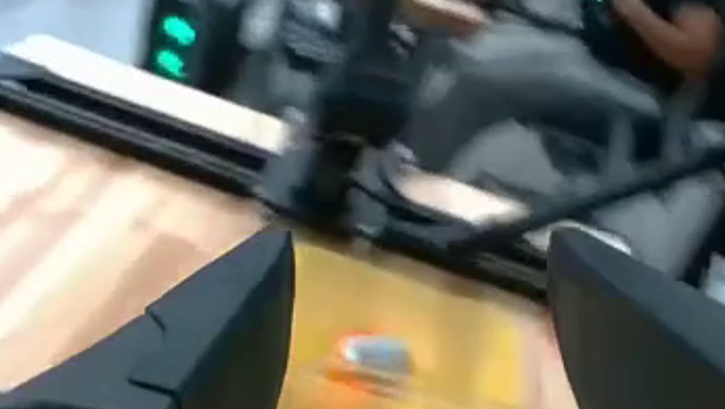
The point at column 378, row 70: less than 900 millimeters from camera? yes
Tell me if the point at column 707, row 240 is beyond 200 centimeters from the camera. no
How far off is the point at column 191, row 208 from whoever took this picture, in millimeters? Depth: 642 millimeters.
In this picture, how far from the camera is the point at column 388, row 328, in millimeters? The depth is 550 millimeters.
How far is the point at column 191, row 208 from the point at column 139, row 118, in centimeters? Roughly 14.2 centimeters.
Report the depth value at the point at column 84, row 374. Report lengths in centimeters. It's roughly 6.3 centimeters from the lens.
